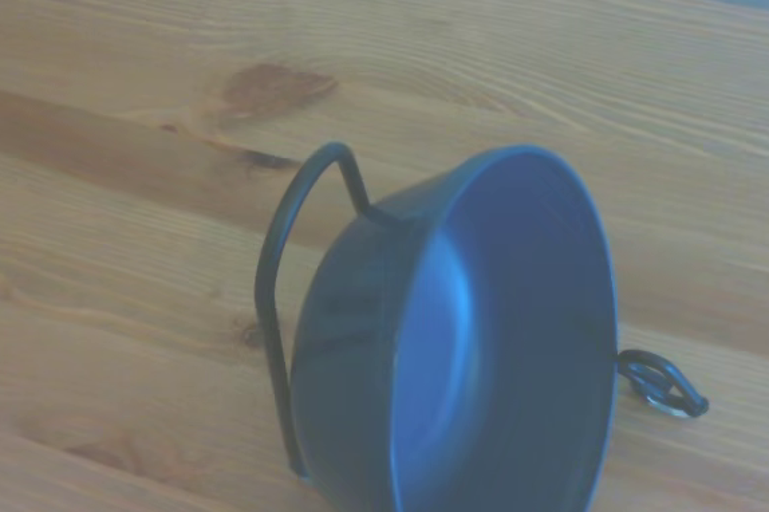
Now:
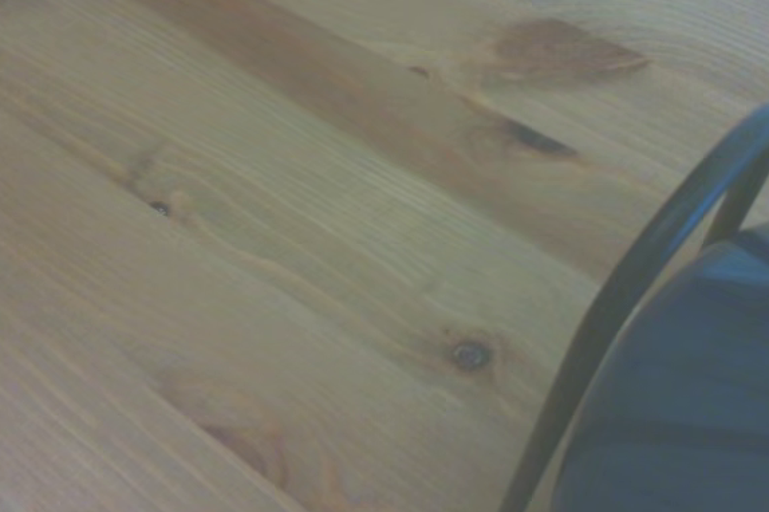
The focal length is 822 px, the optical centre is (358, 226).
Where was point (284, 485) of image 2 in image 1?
[141, 471]
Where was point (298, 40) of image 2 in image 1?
[62, 125]
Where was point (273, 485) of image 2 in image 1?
[132, 474]
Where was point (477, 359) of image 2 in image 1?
[262, 336]
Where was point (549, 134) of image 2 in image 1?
[278, 154]
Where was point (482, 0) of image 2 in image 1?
[205, 60]
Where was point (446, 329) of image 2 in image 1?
[235, 320]
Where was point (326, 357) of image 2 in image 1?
[149, 368]
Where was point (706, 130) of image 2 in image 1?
[387, 124]
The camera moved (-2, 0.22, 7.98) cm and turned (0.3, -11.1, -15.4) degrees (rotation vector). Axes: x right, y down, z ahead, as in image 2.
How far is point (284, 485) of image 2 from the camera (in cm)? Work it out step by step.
Same point in image 1: (141, 471)
Lens distortion: small
Corrected for the turn = (141, 471) rotated by (-0.3, 11.1, 15.4) degrees = (248, 423)
Disparity in y = 423 - 485 = -62 px
Pixels from centre = 423 - 226 = 197 px
Depth = (focal length × move down - pixels from centre × move ahead) / disparity = (822 × 0.22 - 197 × 7.98) / (-62) = (180.84 - 1572.06) / (-62) = -1391.22 / (-62) = 22.4 cm
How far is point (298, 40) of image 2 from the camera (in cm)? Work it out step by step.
Same point in image 1: (62, 125)
Lens distortion: small
Corrected for the turn = (62, 125) rotated by (-0.3, 11.1, 15.4) degrees = (265, 83)
Disparity in y = 83 - 40 = 43 px
Pixels from centre = 83 - 226 = -143 px
Depth = (focal length × move down - pixels from centre × move ahead) / disparity = (822 × 0.22 - (-143) × 7.98) / 43 = (180.84 - (-1141.14)) / 43 = 1321.98 / 43 = 30.7 cm
